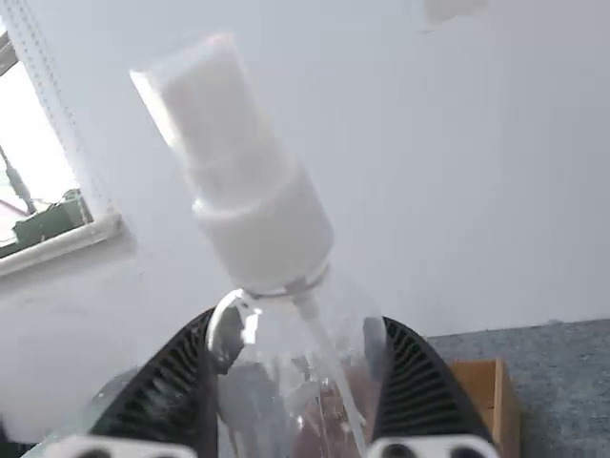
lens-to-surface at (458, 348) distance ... 53.1cm
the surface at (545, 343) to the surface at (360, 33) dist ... 40.0cm
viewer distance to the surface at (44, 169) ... 80.8cm
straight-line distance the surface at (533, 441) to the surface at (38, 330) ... 97.5cm
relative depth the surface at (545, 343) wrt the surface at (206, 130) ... 41.3cm
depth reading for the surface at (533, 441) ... 36.1cm
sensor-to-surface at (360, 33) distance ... 47.2cm
